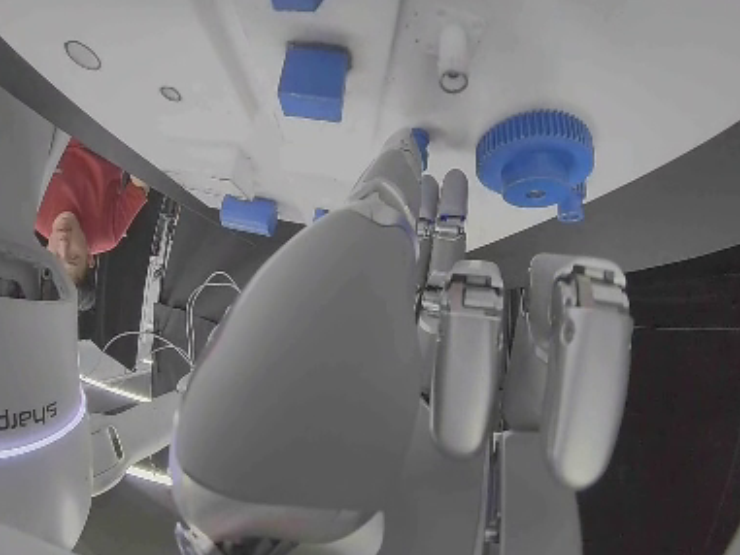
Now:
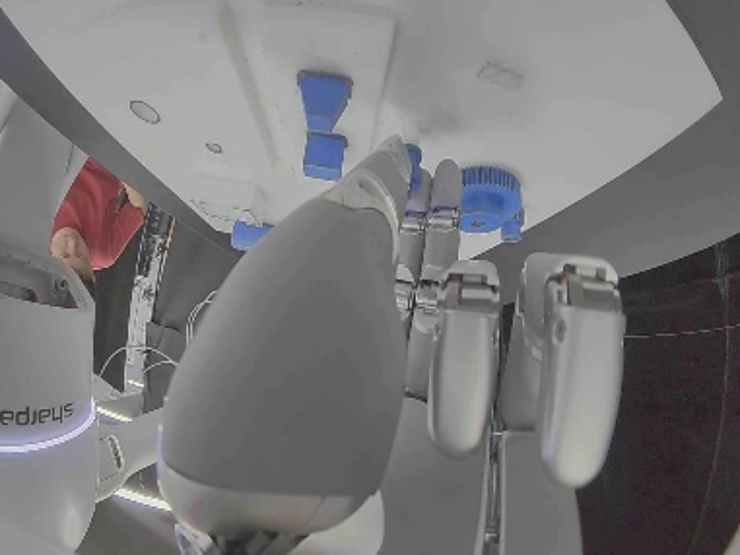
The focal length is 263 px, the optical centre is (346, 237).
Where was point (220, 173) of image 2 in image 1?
[192, 133]
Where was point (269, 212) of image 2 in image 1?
[258, 182]
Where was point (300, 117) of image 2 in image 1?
[268, 13]
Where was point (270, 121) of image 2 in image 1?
[238, 42]
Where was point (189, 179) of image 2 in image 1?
[162, 145]
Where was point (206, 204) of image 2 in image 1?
[182, 175]
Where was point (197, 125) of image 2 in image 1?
[143, 62]
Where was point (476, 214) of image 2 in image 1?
[533, 180]
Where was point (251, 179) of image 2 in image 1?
[230, 138]
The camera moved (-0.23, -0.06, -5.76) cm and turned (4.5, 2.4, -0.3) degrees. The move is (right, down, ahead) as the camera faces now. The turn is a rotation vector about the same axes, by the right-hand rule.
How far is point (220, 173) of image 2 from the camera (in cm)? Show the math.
In image 1: (192, 133)
Lens distortion: too large to triangulate
Depth: about 22.1 cm
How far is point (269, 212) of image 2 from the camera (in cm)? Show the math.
In image 1: (258, 182)
Lens distortion: too large to triangulate
Depth: about 30.0 cm
